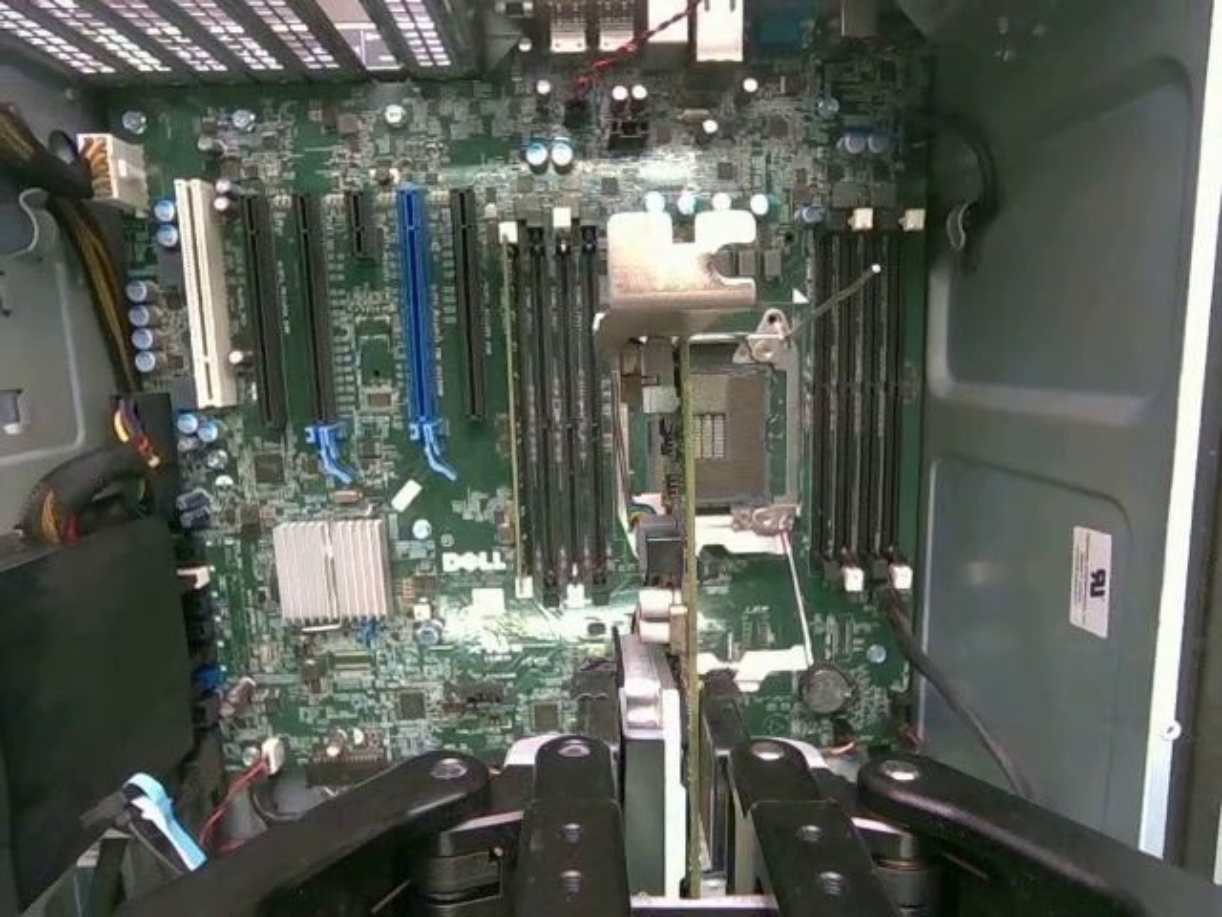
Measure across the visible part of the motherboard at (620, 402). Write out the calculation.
Actual size: about 30.4 cm
Edges: (179, 434), (919, 381)
Size in pixels = sqrt((919 - 179)^2 + (434 - 381)^2) = 742 px
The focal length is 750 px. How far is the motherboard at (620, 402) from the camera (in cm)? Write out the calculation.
Depth = focal length * actual size / size in pixels = 750 * 30.4 / 742 = 30.7 cm
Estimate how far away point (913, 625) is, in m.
0.330
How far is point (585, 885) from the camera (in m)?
0.075
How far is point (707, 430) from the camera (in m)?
0.311
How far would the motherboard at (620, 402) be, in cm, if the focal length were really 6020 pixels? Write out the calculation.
Depth = focal length * actual size / size in pixels = 6020 * 30.4 / 742 = 246.6 cm
